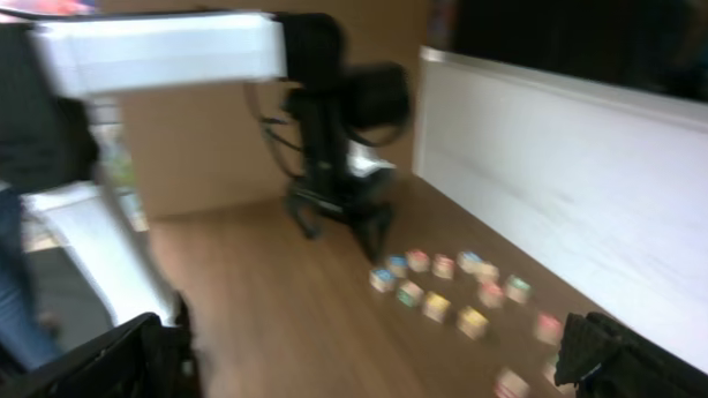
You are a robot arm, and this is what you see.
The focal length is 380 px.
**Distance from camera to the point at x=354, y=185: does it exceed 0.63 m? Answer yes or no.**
no

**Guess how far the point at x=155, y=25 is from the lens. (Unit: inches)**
11.9 in

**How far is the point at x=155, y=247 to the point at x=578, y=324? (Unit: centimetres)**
91.6 cm

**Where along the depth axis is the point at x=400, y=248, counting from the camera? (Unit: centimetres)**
88.0 cm

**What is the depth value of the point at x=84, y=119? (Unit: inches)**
13.0 in

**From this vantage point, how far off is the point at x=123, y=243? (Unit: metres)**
0.375 m

